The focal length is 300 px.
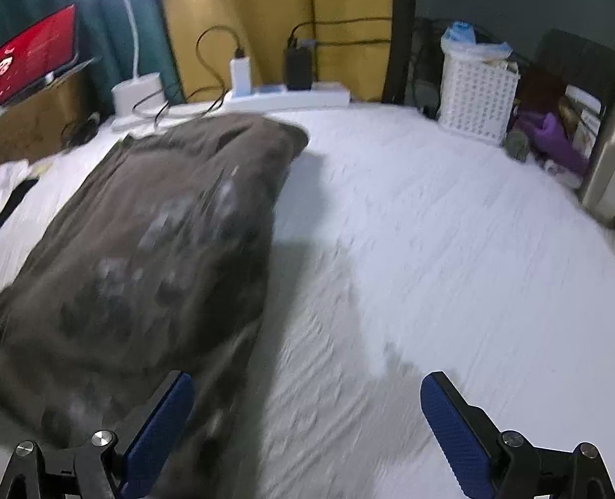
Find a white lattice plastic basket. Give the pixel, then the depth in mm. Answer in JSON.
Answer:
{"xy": [479, 92], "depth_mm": 320}

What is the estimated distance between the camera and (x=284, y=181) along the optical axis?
10.41 inches

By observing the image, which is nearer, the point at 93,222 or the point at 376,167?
the point at 93,222

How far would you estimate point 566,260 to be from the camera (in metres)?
0.20

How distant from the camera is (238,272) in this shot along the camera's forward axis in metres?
0.17

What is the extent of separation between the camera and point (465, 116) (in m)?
0.35

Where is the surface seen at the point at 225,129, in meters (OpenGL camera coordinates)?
(-0.077, 0.116, -0.270)

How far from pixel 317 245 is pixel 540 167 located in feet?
1.16

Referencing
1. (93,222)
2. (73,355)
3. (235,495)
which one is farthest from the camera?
(93,222)

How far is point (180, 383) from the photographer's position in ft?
0.32

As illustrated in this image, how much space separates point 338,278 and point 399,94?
39.6 cm

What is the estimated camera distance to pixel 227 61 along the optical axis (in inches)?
16.49

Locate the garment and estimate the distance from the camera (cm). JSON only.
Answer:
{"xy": [152, 261], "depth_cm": 17.5}

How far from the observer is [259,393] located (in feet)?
0.45

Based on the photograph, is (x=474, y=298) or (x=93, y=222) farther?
(x=93, y=222)

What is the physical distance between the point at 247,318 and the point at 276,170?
117mm

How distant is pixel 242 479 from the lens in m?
0.11

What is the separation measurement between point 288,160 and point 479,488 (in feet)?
0.82

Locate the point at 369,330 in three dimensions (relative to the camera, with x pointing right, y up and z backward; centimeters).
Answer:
(3.5, -4.5, -16.5)
